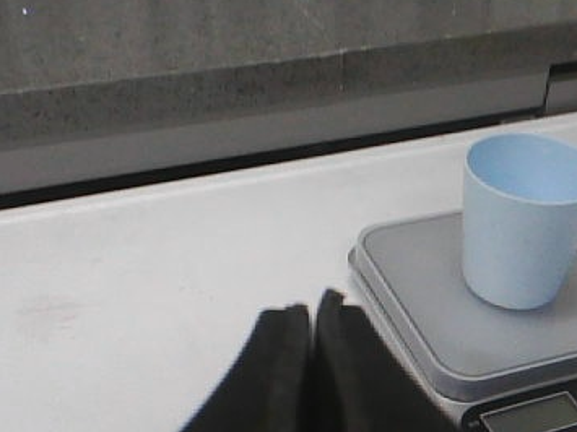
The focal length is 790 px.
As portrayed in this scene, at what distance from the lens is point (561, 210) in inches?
16.30

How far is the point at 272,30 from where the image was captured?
0.669 metres

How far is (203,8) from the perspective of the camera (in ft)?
2.333

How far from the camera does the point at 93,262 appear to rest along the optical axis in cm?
56.3

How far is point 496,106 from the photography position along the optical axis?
2.401 ft

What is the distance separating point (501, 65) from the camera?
69.5 centimetres

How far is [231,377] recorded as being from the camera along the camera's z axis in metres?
0.099

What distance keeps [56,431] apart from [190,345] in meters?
0.092

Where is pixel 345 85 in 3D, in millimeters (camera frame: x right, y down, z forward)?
(47, -108, 651)

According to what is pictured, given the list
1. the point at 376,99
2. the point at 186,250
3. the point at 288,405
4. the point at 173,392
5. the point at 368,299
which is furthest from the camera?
the point at 376,99

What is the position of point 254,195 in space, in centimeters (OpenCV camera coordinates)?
(-2.7, -1.6, 63.4)

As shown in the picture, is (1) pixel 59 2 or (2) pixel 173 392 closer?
(2) pixel 173 392

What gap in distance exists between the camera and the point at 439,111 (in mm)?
713

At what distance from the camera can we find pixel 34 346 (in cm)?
49.6

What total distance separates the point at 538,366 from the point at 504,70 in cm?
34.4

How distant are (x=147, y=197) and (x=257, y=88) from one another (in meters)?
0.122

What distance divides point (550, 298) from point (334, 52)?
0.270 meters

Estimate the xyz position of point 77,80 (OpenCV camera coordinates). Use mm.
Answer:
(-154, -99, 583)

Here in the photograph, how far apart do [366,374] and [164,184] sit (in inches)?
22.23

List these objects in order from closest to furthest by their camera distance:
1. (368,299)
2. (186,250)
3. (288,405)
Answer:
1. (288,405)
2. (368,299)
3. (186,250)

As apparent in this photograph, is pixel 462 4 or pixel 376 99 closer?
pixel 376 99

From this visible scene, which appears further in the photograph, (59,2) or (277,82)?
(59,2)

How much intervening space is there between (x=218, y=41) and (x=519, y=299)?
0.328 metres
